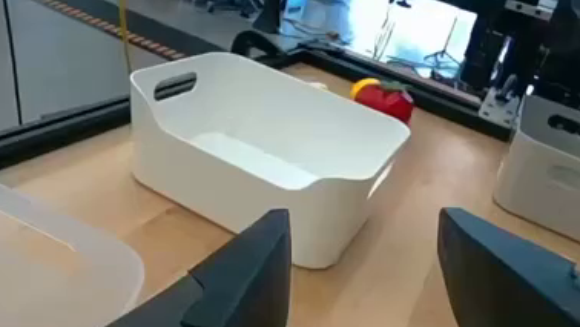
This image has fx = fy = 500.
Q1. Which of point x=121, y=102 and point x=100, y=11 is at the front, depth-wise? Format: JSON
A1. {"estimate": "point x=121, y=102"}

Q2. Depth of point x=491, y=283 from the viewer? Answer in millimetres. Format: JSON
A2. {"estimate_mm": 77}

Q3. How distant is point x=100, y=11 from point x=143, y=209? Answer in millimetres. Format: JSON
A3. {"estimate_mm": 3515}

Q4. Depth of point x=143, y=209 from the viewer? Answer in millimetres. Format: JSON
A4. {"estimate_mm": 364}

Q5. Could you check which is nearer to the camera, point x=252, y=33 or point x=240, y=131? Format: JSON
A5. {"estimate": "point x=240, y=131"}

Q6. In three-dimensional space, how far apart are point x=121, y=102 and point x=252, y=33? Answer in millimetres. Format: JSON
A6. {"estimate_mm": 296}

